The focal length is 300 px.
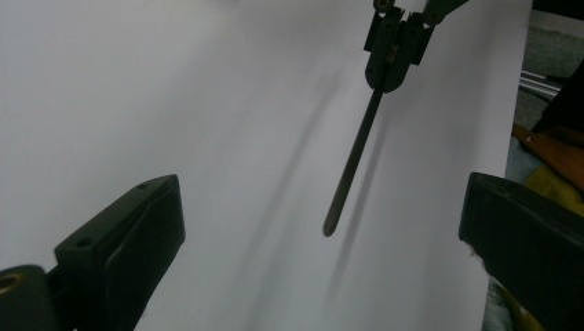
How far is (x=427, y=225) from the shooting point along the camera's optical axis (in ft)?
0.652

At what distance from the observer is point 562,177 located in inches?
10.59

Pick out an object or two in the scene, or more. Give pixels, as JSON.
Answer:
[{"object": "rod", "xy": [354, 159]}]

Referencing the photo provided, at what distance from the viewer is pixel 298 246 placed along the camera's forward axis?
0.190 m

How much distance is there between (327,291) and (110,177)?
165 mm

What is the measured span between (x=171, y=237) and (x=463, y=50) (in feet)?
0.992

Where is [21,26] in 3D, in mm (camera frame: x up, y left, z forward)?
(127, 249, 273)

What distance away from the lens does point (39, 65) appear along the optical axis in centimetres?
25.2

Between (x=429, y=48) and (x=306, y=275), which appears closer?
(x=306, y=275)

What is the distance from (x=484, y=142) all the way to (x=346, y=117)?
0.355 feet

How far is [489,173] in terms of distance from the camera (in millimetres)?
219

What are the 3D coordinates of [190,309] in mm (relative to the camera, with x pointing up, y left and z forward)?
(-83, 59, 172)

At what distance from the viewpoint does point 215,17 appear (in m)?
0.287

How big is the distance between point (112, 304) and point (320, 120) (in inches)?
7.72

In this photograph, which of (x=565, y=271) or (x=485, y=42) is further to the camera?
(x=485, y=42)

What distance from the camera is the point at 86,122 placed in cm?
22.8

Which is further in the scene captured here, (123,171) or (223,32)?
(223,32)

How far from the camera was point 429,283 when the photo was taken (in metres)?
0.182
